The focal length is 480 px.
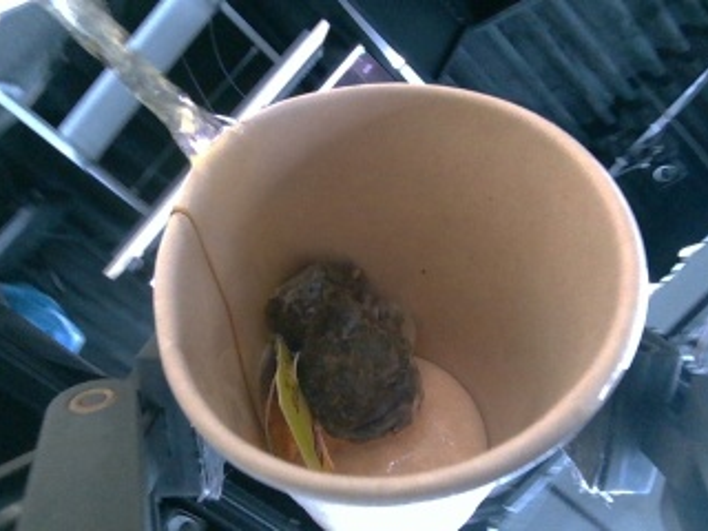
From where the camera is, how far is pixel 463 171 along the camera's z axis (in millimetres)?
94

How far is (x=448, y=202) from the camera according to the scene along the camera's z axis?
0.329 feet

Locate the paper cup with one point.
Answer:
(392, 299)

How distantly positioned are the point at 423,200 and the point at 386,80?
1.896 meters

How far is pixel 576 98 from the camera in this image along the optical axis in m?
2.159

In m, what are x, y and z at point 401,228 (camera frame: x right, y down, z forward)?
(0.011, -0.009, 0.114)

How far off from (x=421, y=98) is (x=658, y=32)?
8.488ft

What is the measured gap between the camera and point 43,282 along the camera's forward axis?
200.6 cm

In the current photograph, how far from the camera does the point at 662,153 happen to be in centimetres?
211.0

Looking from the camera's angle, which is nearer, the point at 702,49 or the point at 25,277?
the point at 25,277

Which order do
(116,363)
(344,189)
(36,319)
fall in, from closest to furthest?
(344,189) → (36,319) → (116,363)

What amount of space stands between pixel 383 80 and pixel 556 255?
6.282ft

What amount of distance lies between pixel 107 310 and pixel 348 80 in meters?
1.465

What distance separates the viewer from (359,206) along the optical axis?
10.9 centimetres

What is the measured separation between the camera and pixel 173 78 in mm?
1889

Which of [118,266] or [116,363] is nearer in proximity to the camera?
[118,266]

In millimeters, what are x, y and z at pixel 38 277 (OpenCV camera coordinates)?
(-1343, 52, 1990)

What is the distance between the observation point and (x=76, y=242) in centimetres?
200.5
